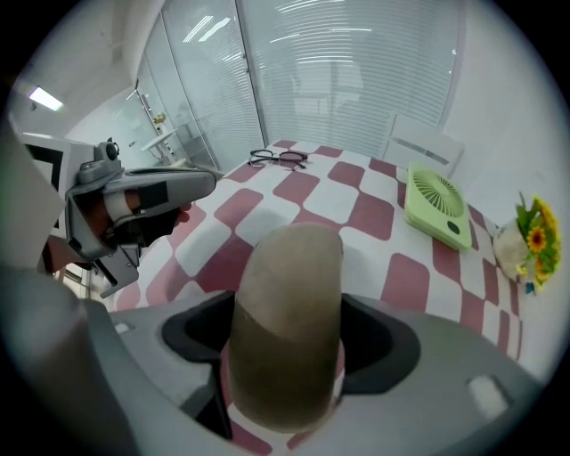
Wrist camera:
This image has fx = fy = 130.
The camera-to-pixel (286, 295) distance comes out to 7 centimetres.
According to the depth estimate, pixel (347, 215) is 18 centimetres from the camera.
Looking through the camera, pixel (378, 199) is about 19 centimetres away.
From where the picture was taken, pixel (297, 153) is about 29 centimetres away.
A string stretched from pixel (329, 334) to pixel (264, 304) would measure 4 centimetres.
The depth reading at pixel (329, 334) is 7 centimetres.
